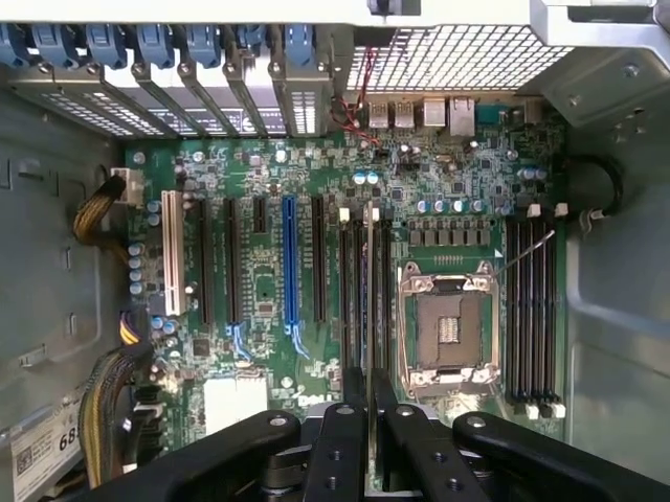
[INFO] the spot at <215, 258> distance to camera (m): 0.30
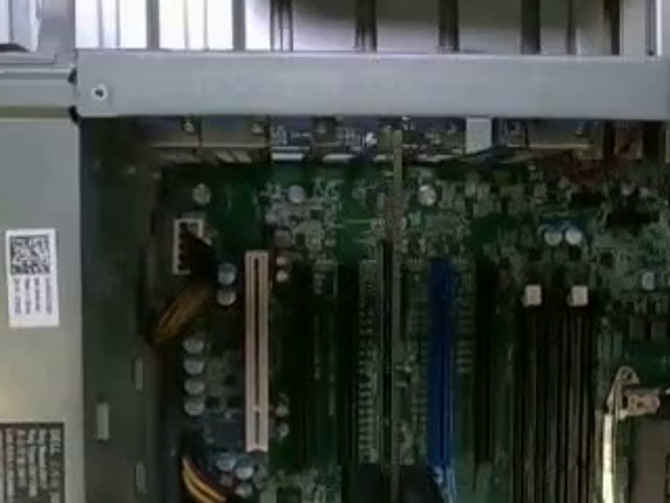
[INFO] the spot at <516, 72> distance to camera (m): 0.22
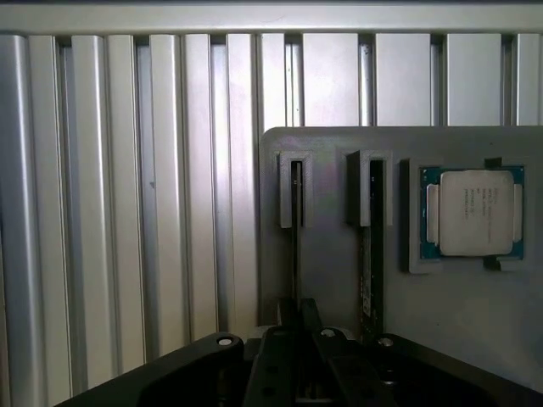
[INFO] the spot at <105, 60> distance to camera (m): 0.18
